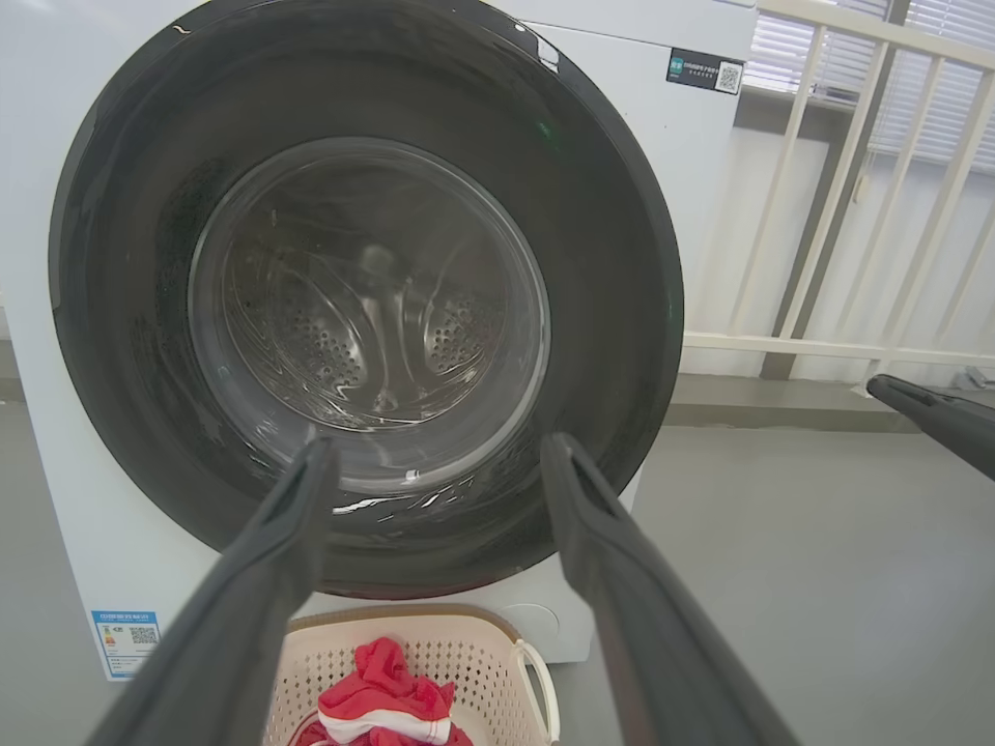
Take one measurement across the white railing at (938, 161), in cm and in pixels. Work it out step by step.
Real size ≈ 92.7 cm
Opposite edges: (901, 362), (960, 43)
Size in the image = √((960 − 901)² + (362 − 43)²) = 324 px
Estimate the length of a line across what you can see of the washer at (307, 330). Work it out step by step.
Real size ≈ 54.4 cm
Opposite edges: (10, 330), (681, 330)
Size in the image = 681 − 10 = 671 px
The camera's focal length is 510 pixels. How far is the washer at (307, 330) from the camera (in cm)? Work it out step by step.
Depth = focal length × real size / size in the image = 510 × 54.4 / 671 = 41.3 cm
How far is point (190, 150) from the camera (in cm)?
35.0
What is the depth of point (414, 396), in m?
0.515
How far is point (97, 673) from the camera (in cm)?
61.2
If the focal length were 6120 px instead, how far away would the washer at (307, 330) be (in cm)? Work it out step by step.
Depth = focal length × real size / size in the image = 6120 × 54.4 / 671 = 496.2 cm
